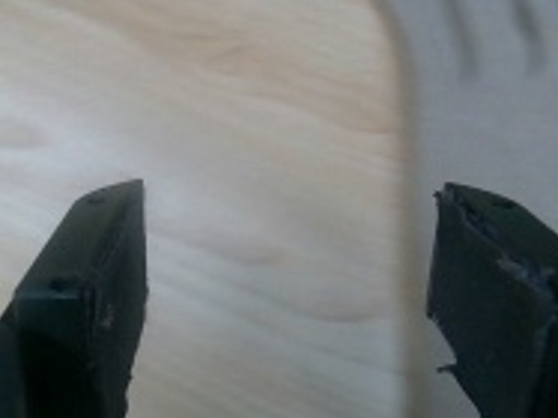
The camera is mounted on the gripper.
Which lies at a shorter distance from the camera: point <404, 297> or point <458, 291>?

Point <458, 291> is the nearer one.

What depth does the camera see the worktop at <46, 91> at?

The camera is 8.3 inches from the worktop at <46, 91>.

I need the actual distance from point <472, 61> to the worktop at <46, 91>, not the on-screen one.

5.5 inches or so.

